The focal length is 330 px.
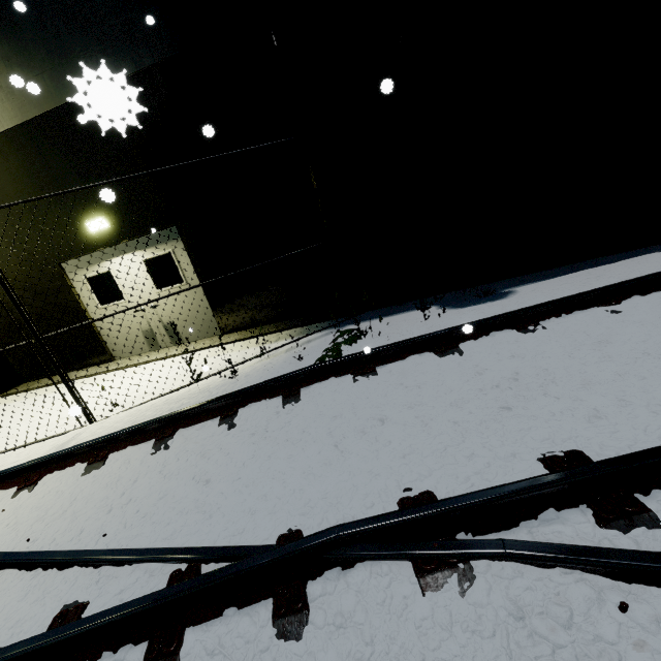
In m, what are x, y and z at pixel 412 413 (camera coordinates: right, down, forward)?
(0.69, 0.70, 2.77)

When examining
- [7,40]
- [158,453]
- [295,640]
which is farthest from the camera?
[7,40]

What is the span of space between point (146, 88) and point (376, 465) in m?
7.22

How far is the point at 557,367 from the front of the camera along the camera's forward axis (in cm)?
282

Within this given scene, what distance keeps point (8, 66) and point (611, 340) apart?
10.0 meters

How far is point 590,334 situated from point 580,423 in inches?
53.9

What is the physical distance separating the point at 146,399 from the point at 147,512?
3299 millimetres

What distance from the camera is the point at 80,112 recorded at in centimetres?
608

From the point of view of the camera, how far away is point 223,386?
4391 mm

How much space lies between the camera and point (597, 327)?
10.5 feet

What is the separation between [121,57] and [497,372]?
7690mm

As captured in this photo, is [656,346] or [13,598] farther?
[656,346]

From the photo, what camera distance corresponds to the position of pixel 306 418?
3.14 m

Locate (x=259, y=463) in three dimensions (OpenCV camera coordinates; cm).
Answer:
(-58, 109, 272)

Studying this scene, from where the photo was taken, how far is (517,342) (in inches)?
131

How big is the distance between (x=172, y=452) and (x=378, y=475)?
2.14 m

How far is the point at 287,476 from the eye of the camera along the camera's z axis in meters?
2.48

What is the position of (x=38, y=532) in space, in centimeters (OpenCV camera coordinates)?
(-242, 167, 274)

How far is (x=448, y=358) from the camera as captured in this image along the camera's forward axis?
339 centimetres

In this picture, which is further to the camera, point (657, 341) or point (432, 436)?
point (657, 341)

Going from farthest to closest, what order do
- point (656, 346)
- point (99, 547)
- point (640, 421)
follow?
1. point (656, 346)
2. point (99, 547)
3. point (640, 421)

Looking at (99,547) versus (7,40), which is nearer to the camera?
(99,547)

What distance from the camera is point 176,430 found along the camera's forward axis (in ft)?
11.8
